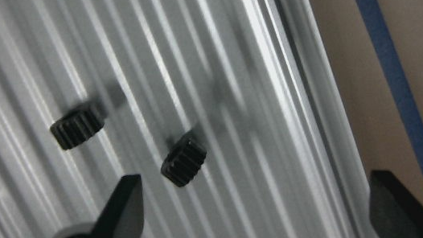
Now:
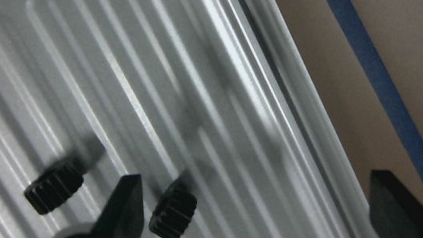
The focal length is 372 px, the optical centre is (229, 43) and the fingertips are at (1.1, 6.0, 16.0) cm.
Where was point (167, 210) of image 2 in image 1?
[180, 156]
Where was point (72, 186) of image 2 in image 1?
[95, 127]
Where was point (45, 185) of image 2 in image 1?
[71, 122]
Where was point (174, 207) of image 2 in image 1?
[187, 154]
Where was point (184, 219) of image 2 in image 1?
[194, 166]
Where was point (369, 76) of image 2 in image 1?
[378, 52]
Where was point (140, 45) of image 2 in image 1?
[167, 1]
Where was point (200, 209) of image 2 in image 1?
[208, 160]
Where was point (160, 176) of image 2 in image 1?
[174, 127]
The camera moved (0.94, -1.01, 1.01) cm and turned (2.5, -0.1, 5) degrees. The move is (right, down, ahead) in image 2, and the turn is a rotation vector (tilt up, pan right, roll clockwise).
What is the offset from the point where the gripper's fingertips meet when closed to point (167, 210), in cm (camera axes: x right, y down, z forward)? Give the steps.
Match in image 1: (180, 156)
Lens distortion: small
Without the rotation = (180, 156) rotated by (-2.5, 0.1, -5) degrees = (191, 178)
Shift in y = 178 - 210 = -32 px
Pixels from centre = 178 - 43 = 135 px
Depth = (focal length * move down - pixels from centre * move ahead) / shift = (372 * (-1.01) - 135 * 1.01) / (-32) = (-375.72 - 136.35) / (-32) = -512.07 / (-32) = 16.0 cm
Right of the camera = (x - centre x) * depth / focal length = (167 - 229) * 16.0 / 372 = -2.7 cm
Down from the camera = (y - centre y) * depth / focal length = (210 - 43) * 16.0 / 372 = 7.2 cm
Offset = (right, down, depth) - fingertips = (-2.7, 7.2, 16.0) - (1.1, 6.0, 16.0) = (-3.8, 1.2, 0.0) cm
Would the fingertips close on that exact spot? maybe
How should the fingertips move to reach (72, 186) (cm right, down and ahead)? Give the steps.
Match in image 1: (95, 127)
Lens distortion: small
Without the rotation = (95, 127) rotated by (-2.5, 0.1, -5) degrees = (103, 156)
Shift in x = 103 - 72 = 31 px
Pixels from centre = 103 - 229 = -126 px
Depth = (focal length * move right - pixels from centre * move ahead) / shift = (372 * 0.94 - (-126) * 1.01) / 31 = (349.68 - (-127.26)) / 31 = 476.94 / 31 = 15.4 cm
Right of the camera = (x - centre x) * depth / focal length = (72 - 229) * 15.4 / 372 = -6.5 cm
Down from the camera = (y - centre y) * depth / focal length = (186 - 43) * 15.4 / 372 = 5.9 cm
Offset = (right, down, depth) - fingertips = (-6.5, 5.9, 15.4) - (1.1, 6.0, 16.0) = (-7.6, -0.1, -0.6) cm
Would the fingertips close on that exact spot? no
